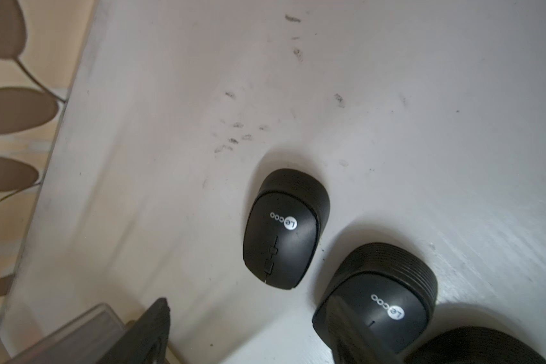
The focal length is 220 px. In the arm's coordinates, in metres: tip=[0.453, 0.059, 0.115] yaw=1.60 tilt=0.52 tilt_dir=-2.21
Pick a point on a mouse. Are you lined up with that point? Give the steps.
Mouse: at (286, 230)
Spot straight below the gripper: (286, 246)
Gap right in the image ≈ 0.000 m
Gap up in the image ≈ 0.012 m
Image right, in the arm's axes = (cos(yaw), sin(yaw)) = (cos(1.60), sin(1.60)) = (-0.029, 1.000)
Image up, in the arm's axes = (-sin(yaw), cos(yaw)) = (-1.000, -0.029)
Move = gap right × image right + gap up × image up = 0.000 × (-0.029, 1.000) + 0.012 × (-1.000, -0.029) = (-0.012, 0.000) m
New position = tip + move = (0.453, 0.059) + (-0.012, 0.000) = (0.441, 0.059) m
Distance to move = √((-0.012)² + 0.000²) = 0.012 m
Lined up (within 0.02 m)? 0.012 < 0.02, so yes
